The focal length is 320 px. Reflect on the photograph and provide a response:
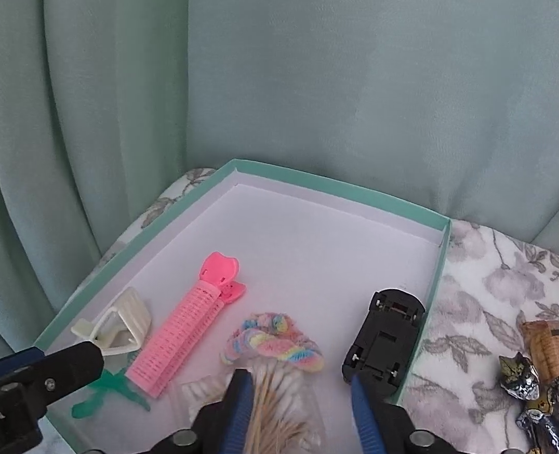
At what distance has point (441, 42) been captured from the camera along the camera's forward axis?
7.57 inches

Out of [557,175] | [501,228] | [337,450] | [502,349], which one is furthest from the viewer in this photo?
[501,228]

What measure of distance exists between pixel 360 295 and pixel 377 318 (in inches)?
1.71

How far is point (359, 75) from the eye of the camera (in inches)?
9.41

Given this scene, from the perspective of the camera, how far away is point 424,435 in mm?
64

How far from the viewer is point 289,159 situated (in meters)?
0.32

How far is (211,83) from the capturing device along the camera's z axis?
0.29m

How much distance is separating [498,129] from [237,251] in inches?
9.72

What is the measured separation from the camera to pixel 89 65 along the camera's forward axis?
195 millimetres

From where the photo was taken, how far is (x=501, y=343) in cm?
18.2

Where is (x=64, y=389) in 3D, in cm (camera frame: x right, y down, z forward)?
(-9.3, 6.2, 9.9)

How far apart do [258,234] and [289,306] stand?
0.281 ft

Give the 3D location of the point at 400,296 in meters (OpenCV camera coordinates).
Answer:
(0.079, 0.044, 0.194)

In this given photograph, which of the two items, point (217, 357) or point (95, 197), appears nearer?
point (217, 357)

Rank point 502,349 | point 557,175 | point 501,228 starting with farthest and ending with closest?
point 501,228, point 557,175, point 502,349

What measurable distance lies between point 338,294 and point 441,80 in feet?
0.63

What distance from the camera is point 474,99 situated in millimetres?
208

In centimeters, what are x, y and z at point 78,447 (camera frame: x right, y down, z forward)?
(-12.6, 12.3, 12.9)

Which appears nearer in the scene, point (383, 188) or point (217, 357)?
point (217, 357)

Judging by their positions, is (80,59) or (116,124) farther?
(116,124)

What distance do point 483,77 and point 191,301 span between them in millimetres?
273

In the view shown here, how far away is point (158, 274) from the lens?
25.7 centimetres

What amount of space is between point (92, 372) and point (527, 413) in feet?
0.81
